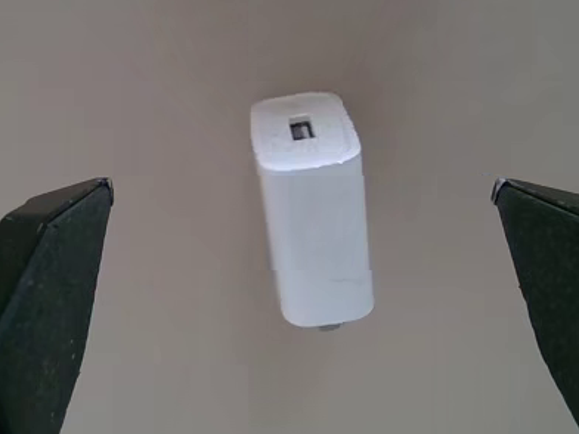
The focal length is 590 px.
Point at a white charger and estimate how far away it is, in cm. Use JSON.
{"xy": [305, 143], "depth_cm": 13.3}
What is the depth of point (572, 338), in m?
0.08
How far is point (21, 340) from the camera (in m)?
0.07
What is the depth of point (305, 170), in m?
0.13
